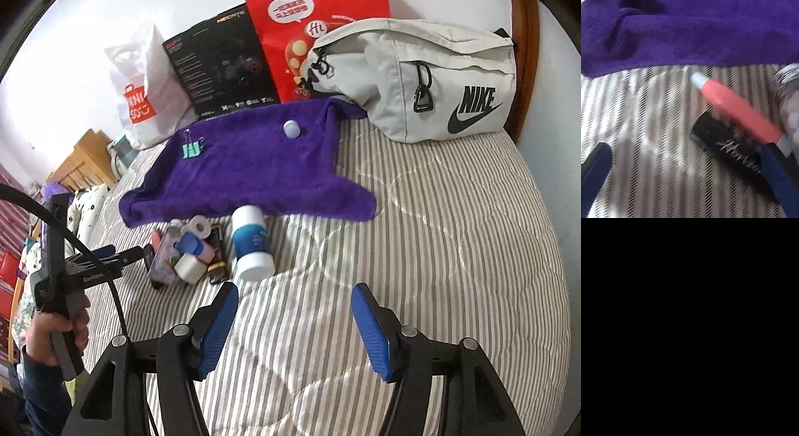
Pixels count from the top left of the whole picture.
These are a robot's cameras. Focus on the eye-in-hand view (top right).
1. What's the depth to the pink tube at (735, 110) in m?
0.129 meters
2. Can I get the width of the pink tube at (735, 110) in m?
0.016 meters
